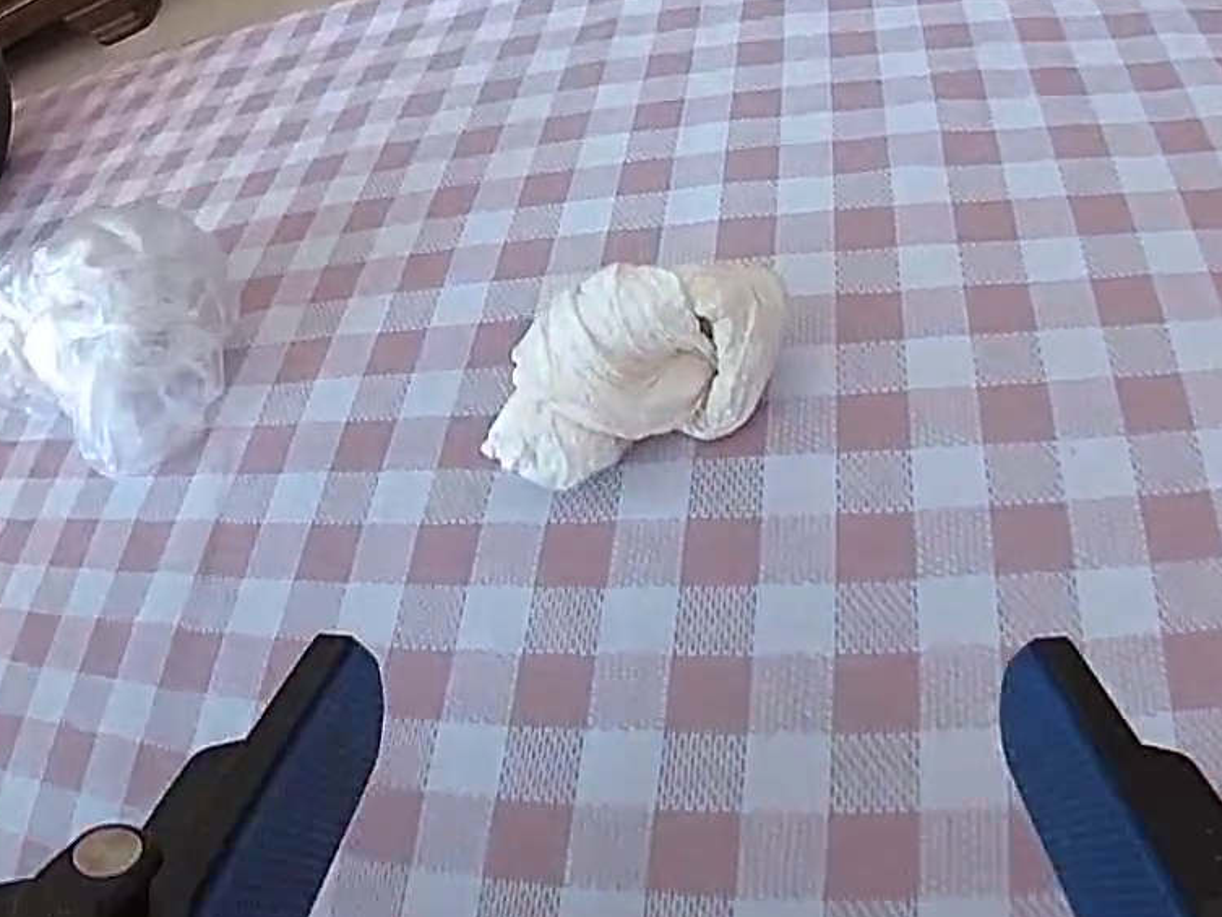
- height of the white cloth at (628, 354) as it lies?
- 0.038 m
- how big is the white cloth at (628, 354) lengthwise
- 0.058 m
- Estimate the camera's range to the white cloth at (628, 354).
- 0.181 m
